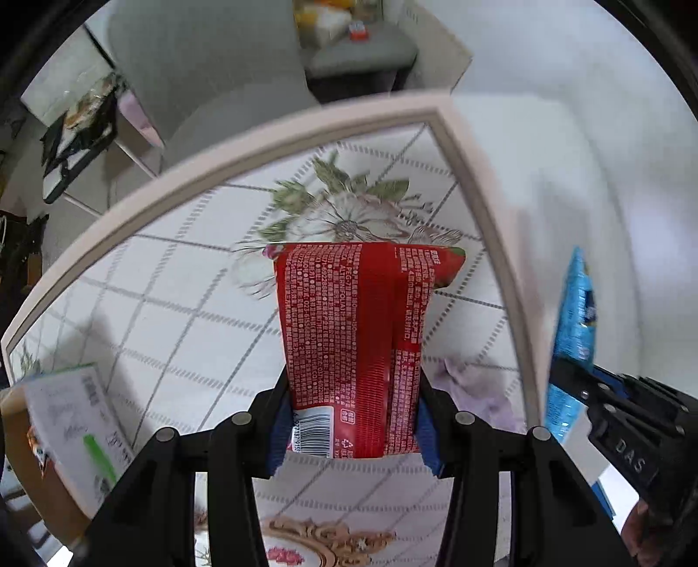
Estimate how far from the lens the flowered tablecloth at (175, 314) is.
Answer: 20.1 centimeters or so.
Estimate how far from the lens the red snack packet at (354, 345) is.
Answer: 8.9 centimeters or so.
Estimate how far from the lens the pale pink cloth at (476, 384) is.
Answer: 22.3 centimeters or so.
Estimate how far from the lens the spot at (262, 246) is.
Answer: 21.0 centimeters or so.
Estimate how far from the lens the spot at (246, 469) is.
Answer: 5.7 centimeters or so.
Estimate how far from the lens the spot at (409, 442) is.
Answer: 9.4 centimeters or so.
Given the spot at (487, 383) and the spot at (379, 445), return the one closer to the camera.
Answer: Pretty sure it's the spot at (379, 445).
